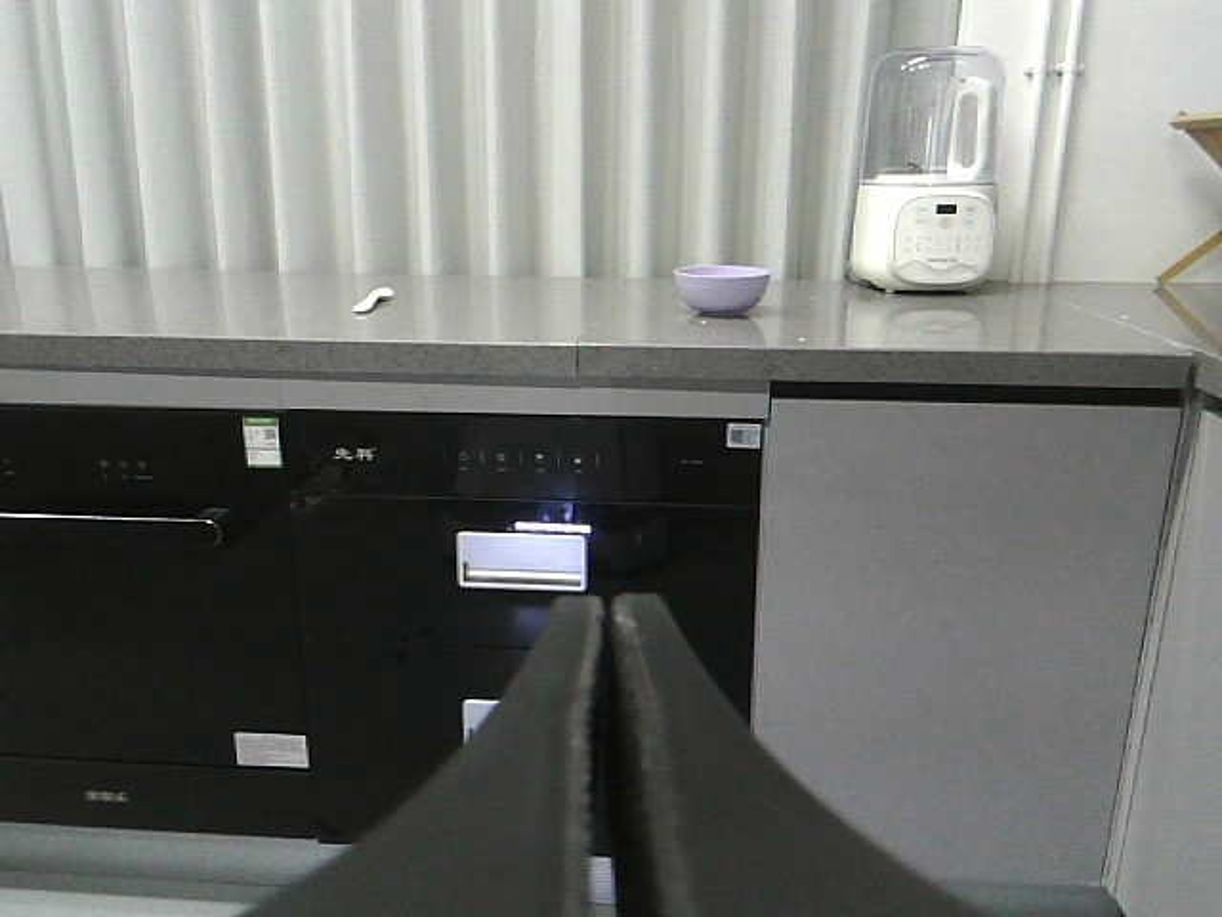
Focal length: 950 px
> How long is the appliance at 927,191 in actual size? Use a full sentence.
At its longest, the appliance at 927,191 measures roughly 0.36m.
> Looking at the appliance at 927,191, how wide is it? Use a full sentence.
The appliance at 927,191 measures 0.22m across.
